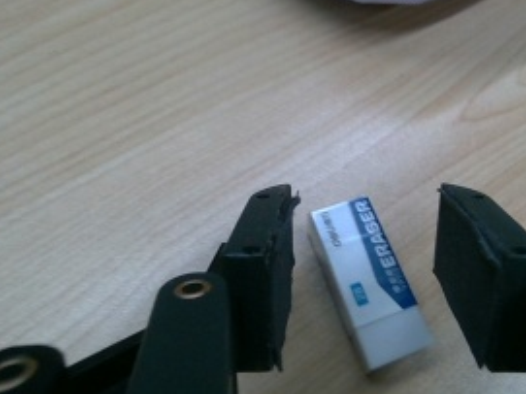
the white eraser @ (383, 319) physical width	18 mm
the white eraser @ (383, 319) camera range	103 mm
the white eraser @ (383, 319) real-world length	42 mm
